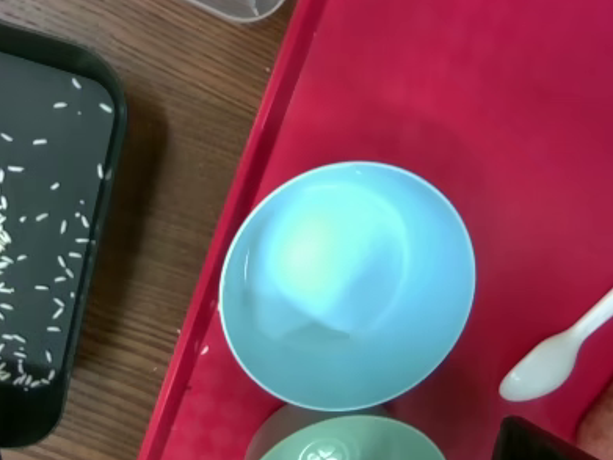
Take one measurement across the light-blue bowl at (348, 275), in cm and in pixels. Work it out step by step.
Actual span: about 11.8 cm
Opposite edges: (347, 164), (347, 410)
Span in pixels = 410 - 164 = 246 px
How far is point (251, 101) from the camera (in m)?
0.25
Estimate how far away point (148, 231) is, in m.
0.26
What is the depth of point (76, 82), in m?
0.24
